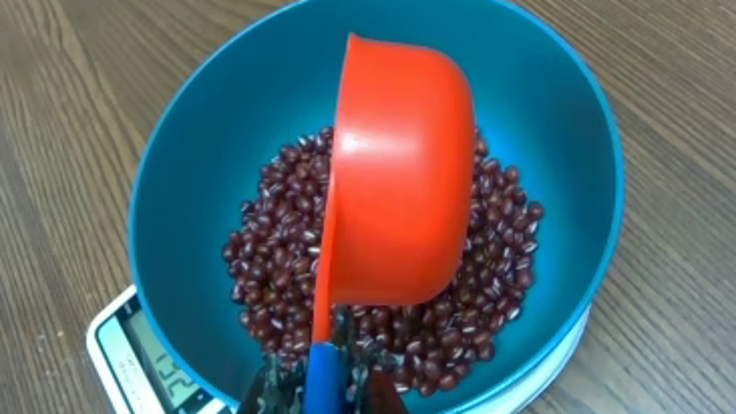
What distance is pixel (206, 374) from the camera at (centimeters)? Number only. 20.0
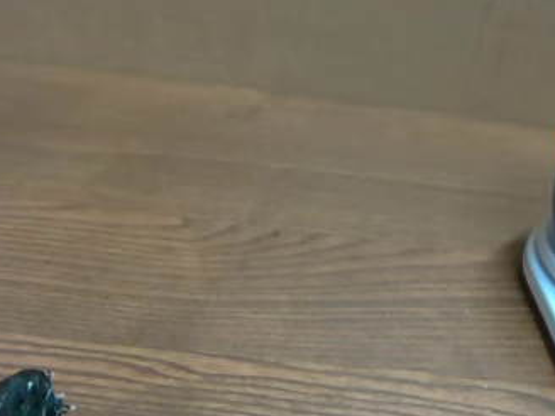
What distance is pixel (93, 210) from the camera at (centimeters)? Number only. 40.6
